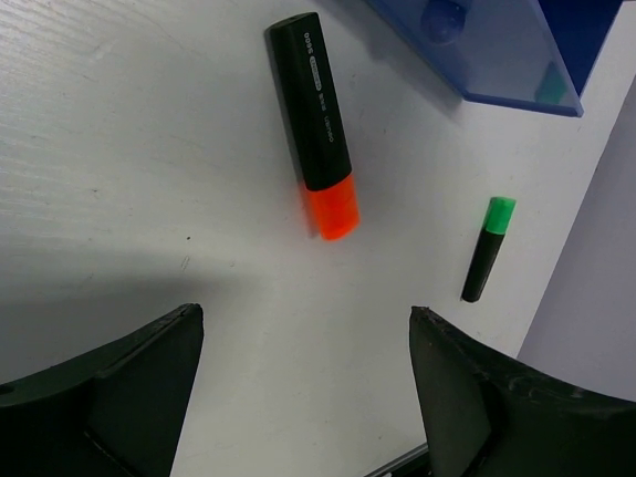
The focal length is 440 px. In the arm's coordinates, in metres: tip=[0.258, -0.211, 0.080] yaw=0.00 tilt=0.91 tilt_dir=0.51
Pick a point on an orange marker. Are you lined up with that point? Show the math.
Orange marker: pixel (296, 37)
Where the gripper would land if lowered straight down: (194, 258)
Error right in the image ≈ 0.051 m
Error up in the image ≈ 0.085 m
Image right, in the arm's axes = (cos(yaw), sin(yaw)) = (cos(0.00), sin(0.00)) = (1.000, 0.000)
Image up, in the arm's axes = (-sin(yaw), cos(yaw)) = (0.000, 1.000)
Move = error right × image right + error up × image up = 0.051 × (1.000, 0.000) + 0.085 × (0.000, 1.000) = (0.051, 0.085) m
New position = tip + move = (0.258, -0.211) + (0.051, 0.085) = (0.309, -0.126) m
Length of the move = √(0.051² + 0.085²) = 0.099 m
Lined up (within 0.02 m)? 0.099 ≥ 0.02, so no
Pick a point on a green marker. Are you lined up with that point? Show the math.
Green marker: pixel (500, 208)
Where the gripper would land if lowered straight down: (194, 258)
Error right in the image ≈ 0.299 m
Error up in the image ≈ -0.054 m (as if seen from straight overhead; perspective puts the point's pixel above the landing spot)
Image right, in the arm's axes = (cos(yaw), sin(yaw)) = (cos(0.00), sin(0.00)) = (1.000, 0.000)
Image up, in the arm's axes = (-sin(yaw), cos(yaw)) = (0.000, 1.000)
Move = error right × image right + error up × image up = 0.299 × (1.000, 0.000) + (-0.054) × (0.000, 1.000) = (0.299, -0.054) m
New position = tip + move = (0.258, -0.211) + (0.299, -0.054) = (0.557, -0.265) m
Length of the move = √(0.299² + (-0.054)²) = 0.304 m
Lined up (within 0.02 m)? 0.304 ≥ 0.02, so no
